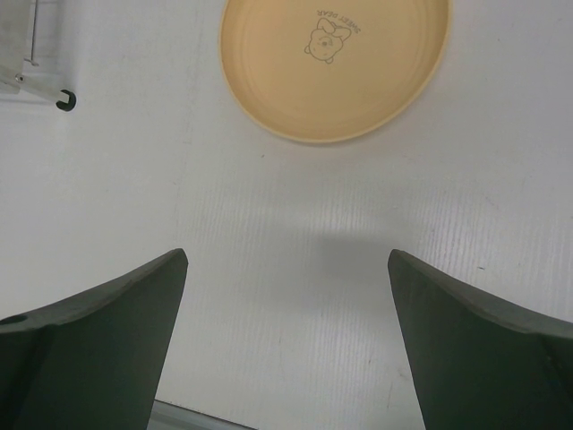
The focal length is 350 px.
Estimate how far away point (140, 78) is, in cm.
37.5
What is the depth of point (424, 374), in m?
0.11
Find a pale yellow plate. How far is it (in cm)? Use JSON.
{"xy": [320, 71], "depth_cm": 32.0}
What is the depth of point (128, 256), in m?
0.37
